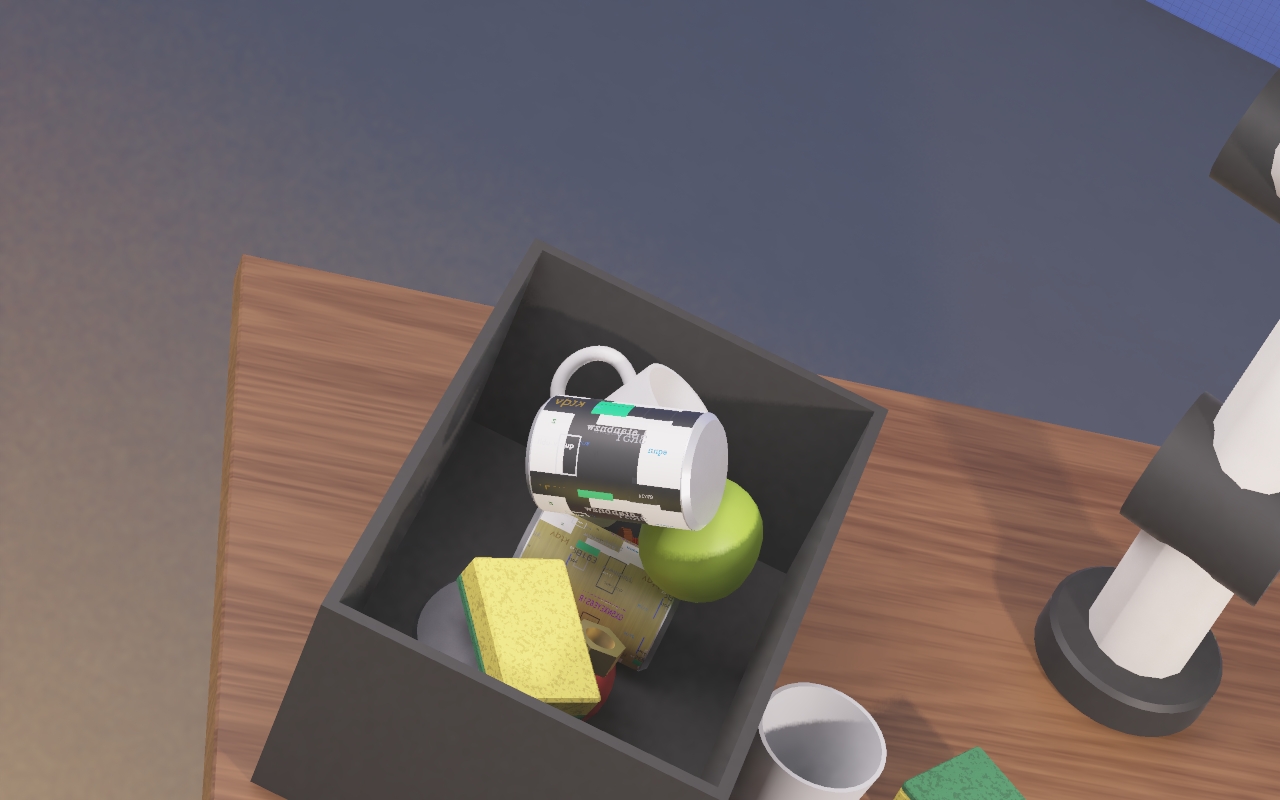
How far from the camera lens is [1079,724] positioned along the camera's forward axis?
7.472ft

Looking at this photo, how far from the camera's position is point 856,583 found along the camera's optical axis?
230.2 centimetres

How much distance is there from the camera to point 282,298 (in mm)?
2312

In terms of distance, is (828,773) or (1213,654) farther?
(1213,654)

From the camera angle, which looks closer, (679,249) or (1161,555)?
(1161,555)

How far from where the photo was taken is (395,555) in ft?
7.132

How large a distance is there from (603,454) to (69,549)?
1267mm

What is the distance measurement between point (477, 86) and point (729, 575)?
1865mm

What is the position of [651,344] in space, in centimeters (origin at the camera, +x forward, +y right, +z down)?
(219.4, 0.8, -3.7)

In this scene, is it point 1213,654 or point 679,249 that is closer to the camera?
point 1213,654

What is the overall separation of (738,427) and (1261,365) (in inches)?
13.71

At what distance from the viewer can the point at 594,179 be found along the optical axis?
12.528ft

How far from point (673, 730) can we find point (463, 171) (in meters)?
1.689

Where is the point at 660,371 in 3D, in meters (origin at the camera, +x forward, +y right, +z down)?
(2.172, 0.014, -0.019)

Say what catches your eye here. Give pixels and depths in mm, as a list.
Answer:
- can (627,462): 2021 mm

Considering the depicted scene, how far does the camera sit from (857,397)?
7.135 feet

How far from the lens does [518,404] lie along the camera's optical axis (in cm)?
226.3

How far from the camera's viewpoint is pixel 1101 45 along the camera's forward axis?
4352mm
